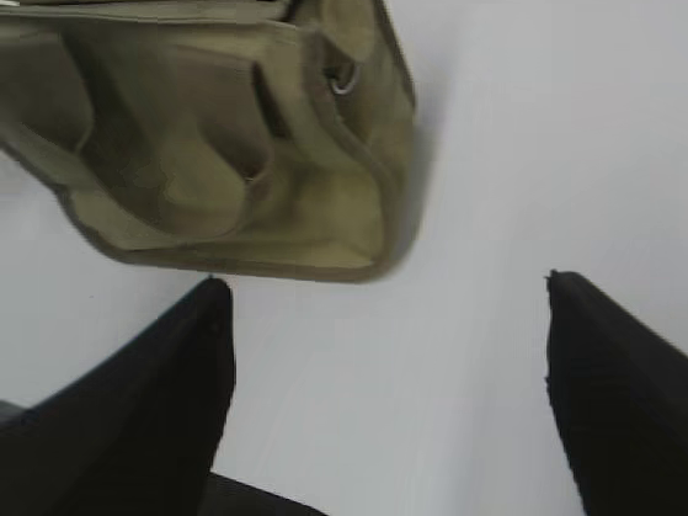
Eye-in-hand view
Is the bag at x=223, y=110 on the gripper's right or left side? Left
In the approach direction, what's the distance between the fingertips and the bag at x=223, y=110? 208 mm
